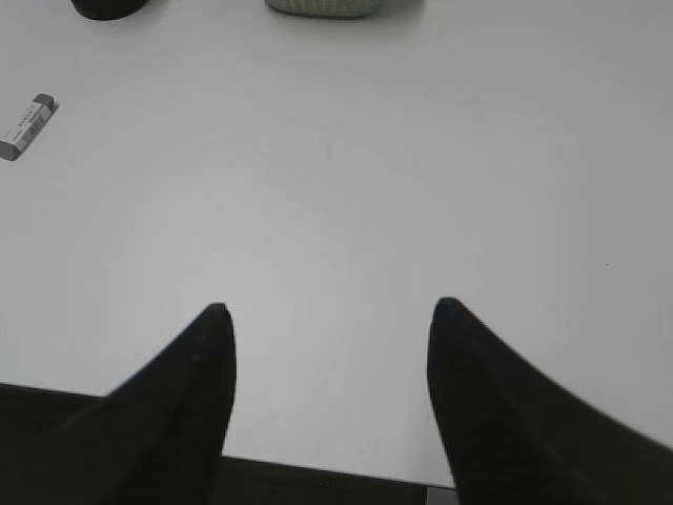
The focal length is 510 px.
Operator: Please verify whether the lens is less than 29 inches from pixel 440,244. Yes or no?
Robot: yes
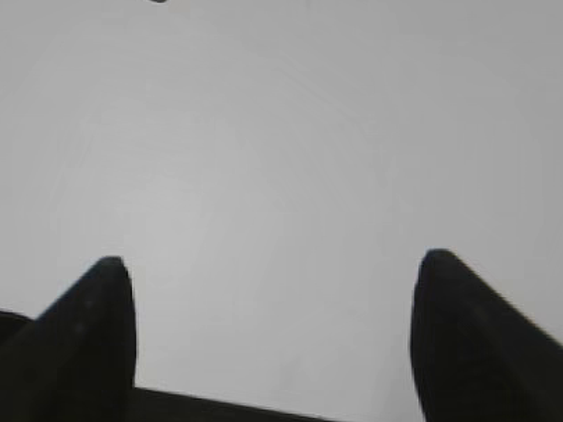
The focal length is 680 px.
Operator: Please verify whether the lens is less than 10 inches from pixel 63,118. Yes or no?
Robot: no
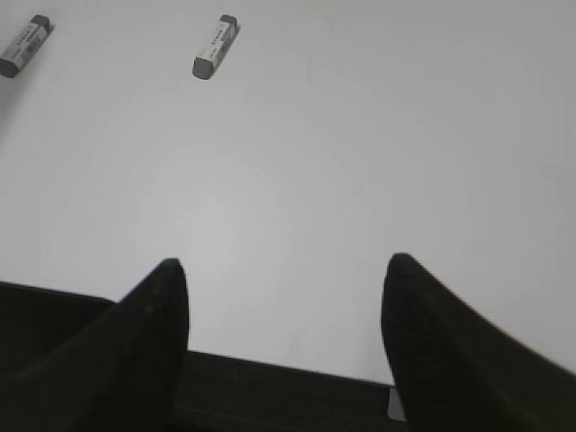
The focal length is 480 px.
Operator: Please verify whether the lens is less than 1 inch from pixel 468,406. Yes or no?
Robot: no
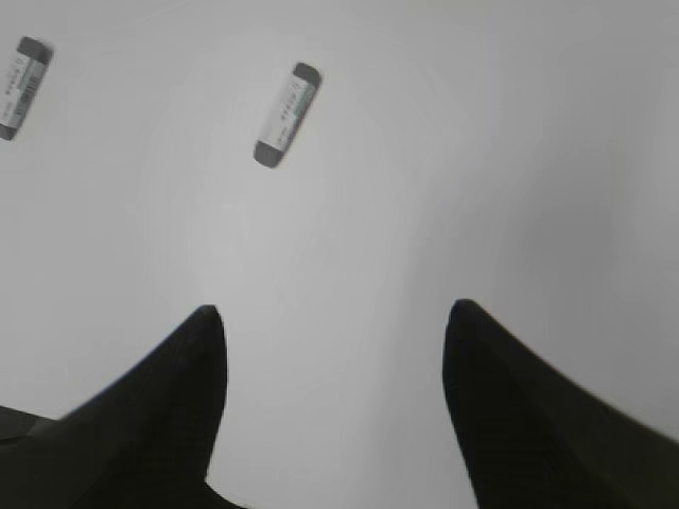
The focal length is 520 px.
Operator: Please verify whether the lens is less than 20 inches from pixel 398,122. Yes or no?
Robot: yes
